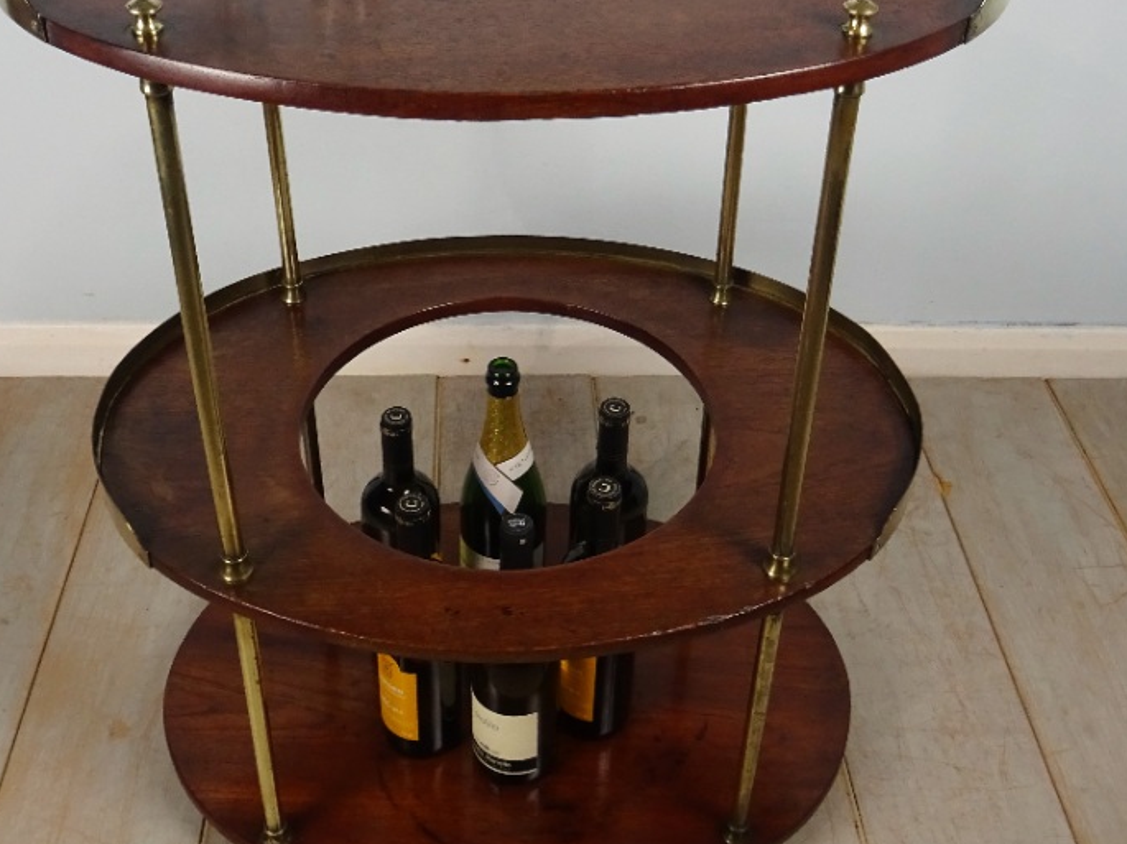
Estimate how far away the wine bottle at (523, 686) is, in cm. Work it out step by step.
Endpoints: (513, 512), (513, 781)
True span ~ 25.5 cm
Span in the image = 781 - 512 = 269 px
Focal length ~ 1490 px
Depth = focal length * true span / span in the image = 1490 * 25.5 / 269 = 141.2 cm
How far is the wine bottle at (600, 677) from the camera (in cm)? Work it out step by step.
Endpoints: (615, 480), (590, 736)
True span ~ 25.5 cm
Span in the image = sqrt((615 - 590)**2 + (736 - 480)**2) = 257 px
Depth = focal length * true span / span in the image = 1490 * 25.5 / 257 = 147.8 cm
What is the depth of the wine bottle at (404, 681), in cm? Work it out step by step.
Endpoints: (404, 491), (422, 754)
True span ~ 25.8 cm
Span in the image = sqrt((422 - 404)**2 + (754 - 491)**2) = 264 px
Depth = focal length * true span / span in the image = 1490 * 25.8 / 264 = 145.6 cm
